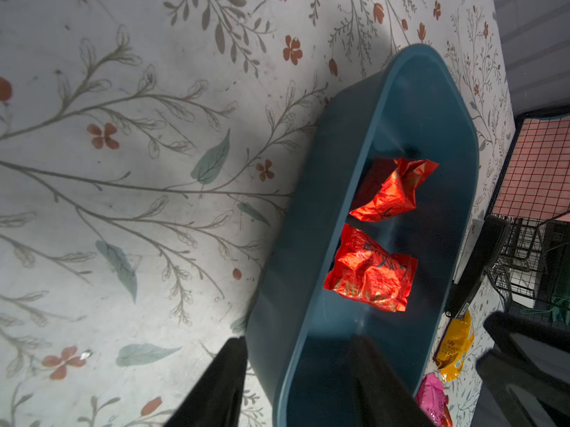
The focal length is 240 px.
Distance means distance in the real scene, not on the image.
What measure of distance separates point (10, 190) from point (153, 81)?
0.241 feet

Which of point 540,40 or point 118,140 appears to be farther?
point 540,40

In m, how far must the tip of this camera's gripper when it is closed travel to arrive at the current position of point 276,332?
0.039

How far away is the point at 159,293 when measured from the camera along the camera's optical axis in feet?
0.455

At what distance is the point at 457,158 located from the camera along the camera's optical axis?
219mm

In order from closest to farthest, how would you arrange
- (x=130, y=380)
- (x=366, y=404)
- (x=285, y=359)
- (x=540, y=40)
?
(x=366, y=404), (x=285, y=359), (x=130, y=380), (x=540, y=40)

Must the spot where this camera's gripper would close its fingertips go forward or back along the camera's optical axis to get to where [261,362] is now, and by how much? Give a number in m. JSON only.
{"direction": "forward", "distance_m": 0.042}

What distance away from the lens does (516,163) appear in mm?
443

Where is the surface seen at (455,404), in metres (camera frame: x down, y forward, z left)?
(0.374, 0.484, -0.356)

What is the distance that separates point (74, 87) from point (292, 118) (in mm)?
117

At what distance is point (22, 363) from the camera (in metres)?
0.111

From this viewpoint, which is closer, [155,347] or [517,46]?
[155,347]

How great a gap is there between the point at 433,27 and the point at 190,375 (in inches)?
14.95

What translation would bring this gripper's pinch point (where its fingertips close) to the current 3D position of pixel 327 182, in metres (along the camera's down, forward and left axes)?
(-0.067, 0.044, -0.021)

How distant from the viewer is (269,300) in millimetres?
150

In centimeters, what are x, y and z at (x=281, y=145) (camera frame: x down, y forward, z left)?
(-4.5, 17.0, 0.2)

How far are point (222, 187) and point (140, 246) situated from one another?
54 millimetres

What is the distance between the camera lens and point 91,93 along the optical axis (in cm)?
11.2

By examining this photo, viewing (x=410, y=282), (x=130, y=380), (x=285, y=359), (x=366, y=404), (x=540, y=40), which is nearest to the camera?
(x=366, y=404)

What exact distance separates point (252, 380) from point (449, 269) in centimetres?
18.9

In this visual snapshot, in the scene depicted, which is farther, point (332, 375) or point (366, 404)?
point (332, 375)

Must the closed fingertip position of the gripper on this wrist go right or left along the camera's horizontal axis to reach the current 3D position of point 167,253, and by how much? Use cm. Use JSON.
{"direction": "left", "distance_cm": 7.0}

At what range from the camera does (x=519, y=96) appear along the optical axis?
0.455 metres

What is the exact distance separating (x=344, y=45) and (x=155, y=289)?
211mm

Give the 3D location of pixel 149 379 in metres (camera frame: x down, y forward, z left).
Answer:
(0.090, 0.142, 0.078)

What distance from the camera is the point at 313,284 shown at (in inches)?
4.56

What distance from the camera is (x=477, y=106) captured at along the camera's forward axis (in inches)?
13.82
